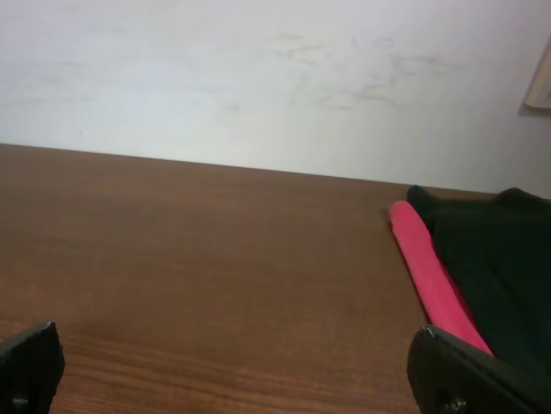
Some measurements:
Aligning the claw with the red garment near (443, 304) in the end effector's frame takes 200 millimetres right and 164 millimetres down.
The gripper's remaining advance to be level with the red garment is 216 millimetres.
